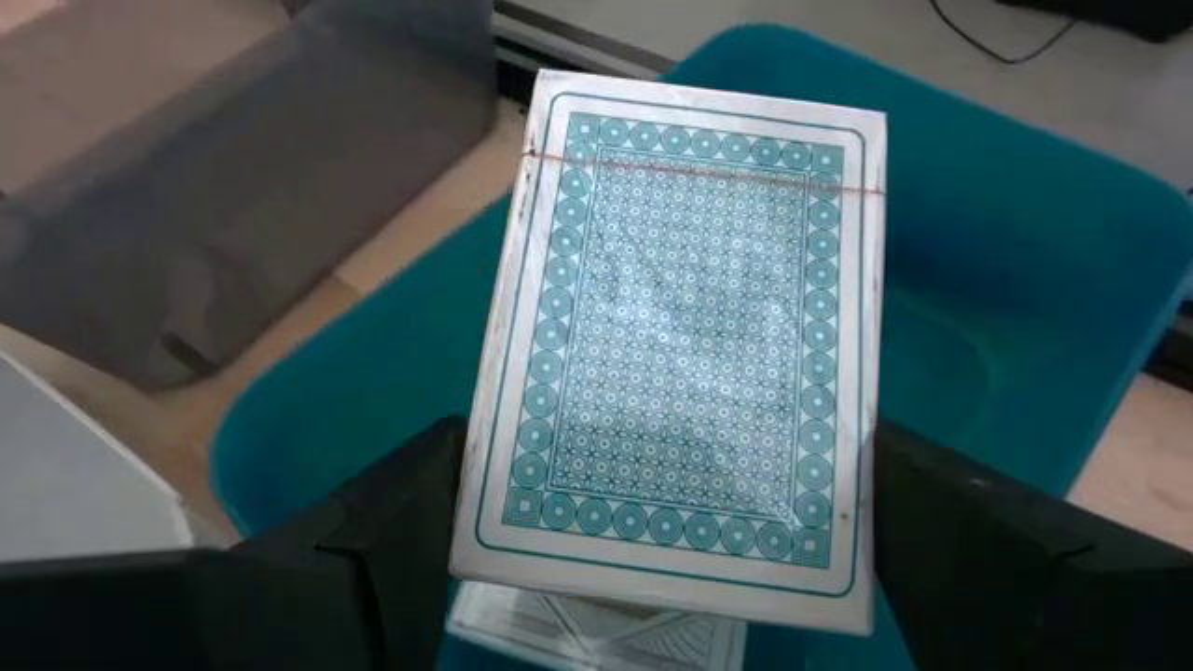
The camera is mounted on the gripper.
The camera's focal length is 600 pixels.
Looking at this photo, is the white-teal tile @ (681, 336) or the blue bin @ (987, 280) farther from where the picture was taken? the blue bin
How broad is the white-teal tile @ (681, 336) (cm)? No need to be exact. 6 cm
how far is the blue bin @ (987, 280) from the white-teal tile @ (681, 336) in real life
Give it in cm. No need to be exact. 12 cm
